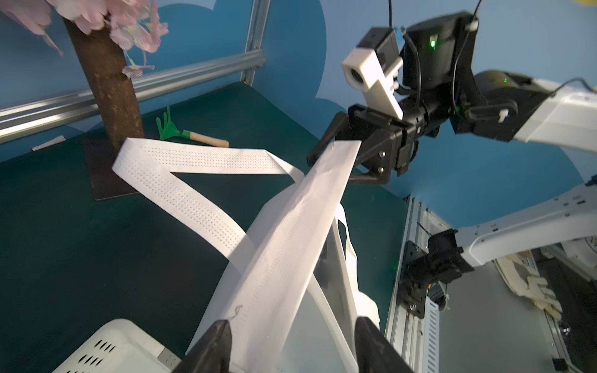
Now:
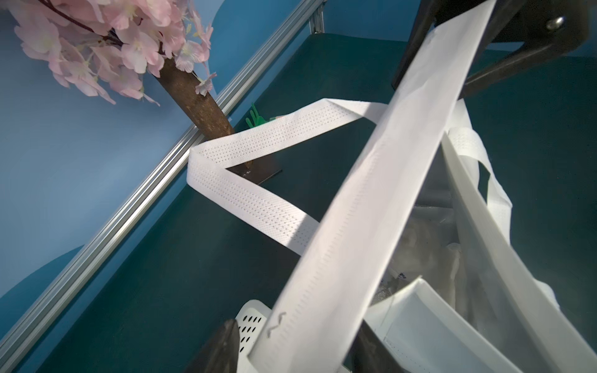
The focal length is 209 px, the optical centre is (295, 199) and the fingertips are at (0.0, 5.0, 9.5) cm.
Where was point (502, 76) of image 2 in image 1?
[359, 183]
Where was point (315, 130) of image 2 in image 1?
[252, 169]
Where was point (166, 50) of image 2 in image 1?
[113, 19]
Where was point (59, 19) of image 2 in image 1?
out of view
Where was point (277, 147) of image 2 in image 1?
[217, 170]
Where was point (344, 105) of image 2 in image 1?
[277, 161]
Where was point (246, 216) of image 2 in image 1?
[192, 223]
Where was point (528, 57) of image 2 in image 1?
[369, 179]
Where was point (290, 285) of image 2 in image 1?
[243, 284]
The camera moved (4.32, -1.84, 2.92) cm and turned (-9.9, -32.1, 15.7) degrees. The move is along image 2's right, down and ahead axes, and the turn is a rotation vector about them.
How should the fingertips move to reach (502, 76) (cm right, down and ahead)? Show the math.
Same point in image 1: (359, 183)
Lens distortion: small, but non-square pixels can throw off triangulation
Depth by eye: about 13.1 cm
Right of the camera: about 13.0 cm
Down from the camera: about -7.3 cm
From the fingertips = (right, down, depth) - fingertips = (13.0, -7.3, 13.1) - (0.0, 5.0, 9.5) = (13.0, -12.3, 3.6) cm
Would closing now pinch that exact spot? no
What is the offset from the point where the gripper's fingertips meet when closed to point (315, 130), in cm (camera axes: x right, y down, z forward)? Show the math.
Same point in image 1: (252, 169)
Lens distortion: small
Corrected for the turn = (252, 169) rotated by (9.9, 32.1, -15.7) degrees = (360, 125)
Shift in x = 360 - 315 = 45 px
Pixels from centre = 360 - 295 = 65 px
Depth = (focal length * move right - pixels from centre * move ahead) / shift = (209 * 4.32 - 65 * 2.92) / 45 = (902.88 - 189.8) / 45 = 713.08 / 45 = 15.8 cm
Right of the camera: about 1.5 cm
Down from the camera: about -5.0 cm
From the fingertips = (right, down, depth) - fingertips = (1.5, -5.0, 15.8) - (0.0, 5.0, 9.5) = (1.5, -10.0, 6.3) cm
Would closing now pinch that exact spot? no
